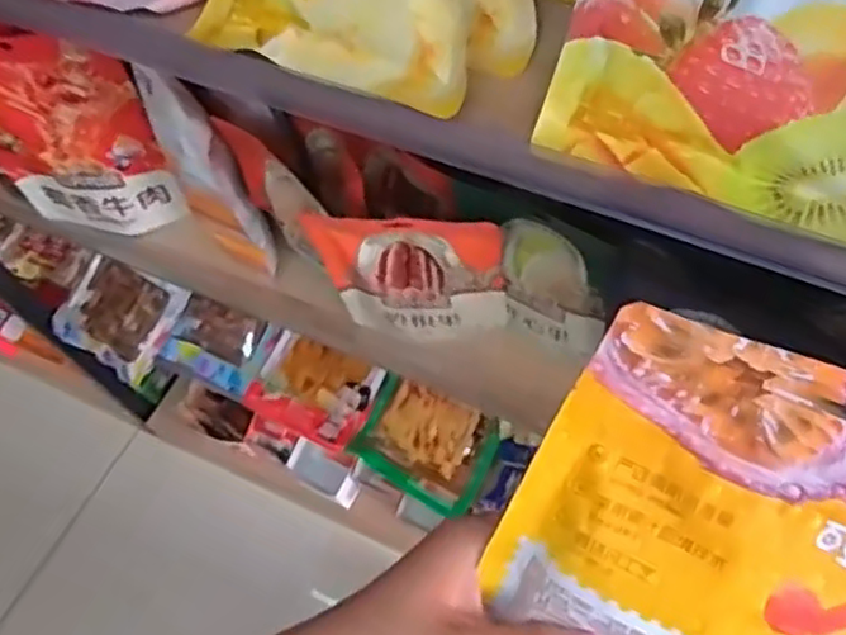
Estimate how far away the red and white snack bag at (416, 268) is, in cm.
63.9
